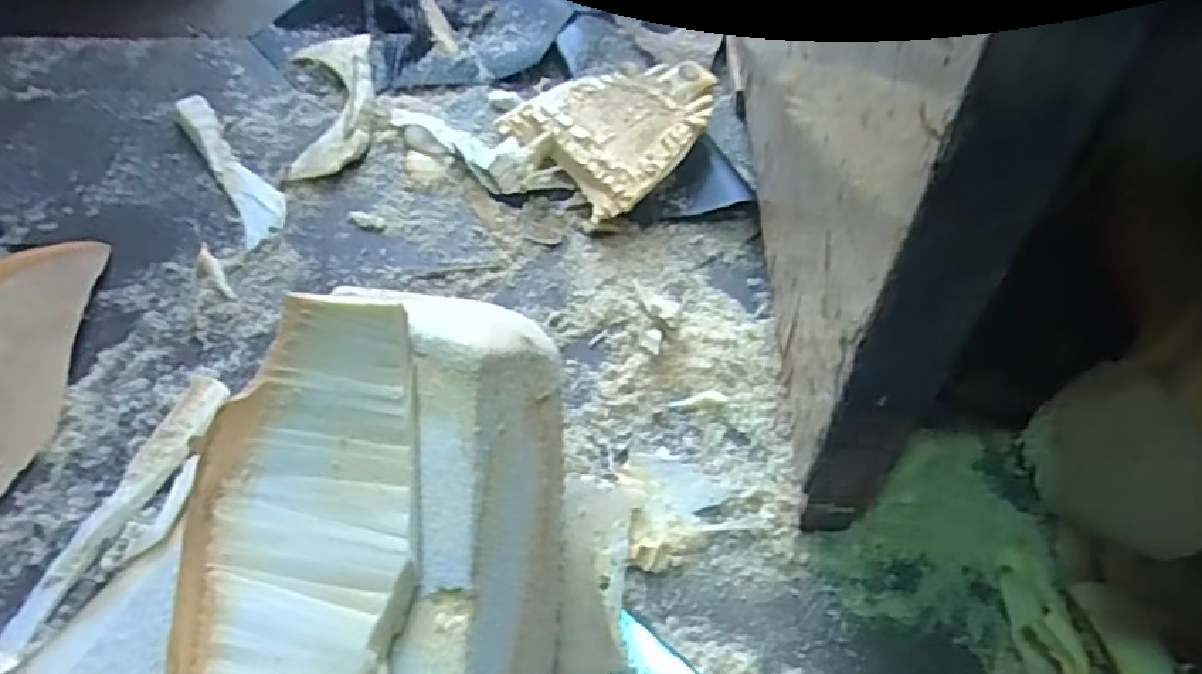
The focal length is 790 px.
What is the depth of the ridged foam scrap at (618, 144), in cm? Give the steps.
Endpoints: (575, 187), (703, 65)
Real size ≈ 17.8 cm
Size in the image = √((703 − 575)² + (187 − 65)²) = 177 px
Distance = focal length × real size / size in the image = 790 × 17.8 / 177 = 79.4 cm
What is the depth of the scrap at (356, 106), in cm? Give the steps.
Endpoints: (336, 38), (326, 176)
Real size ≈ 14.8 cm
Size in the image = √((336 − 326)² + (176 − 38)²) = 138 px
Distance = focal length × real size / size in the image = 790 × 14.8 / 138 = 84.7 cm
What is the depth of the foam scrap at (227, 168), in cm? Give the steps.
Endpoints: (192, 95), (267, 239)
Real size ≈ 16.4 cm
Size in the image = √((267 − 192)² + (239 − 95)²) = 162 px
Distance = focal length × real size / size in the image = 790 × 16.4 / 162 = 80.0 cm
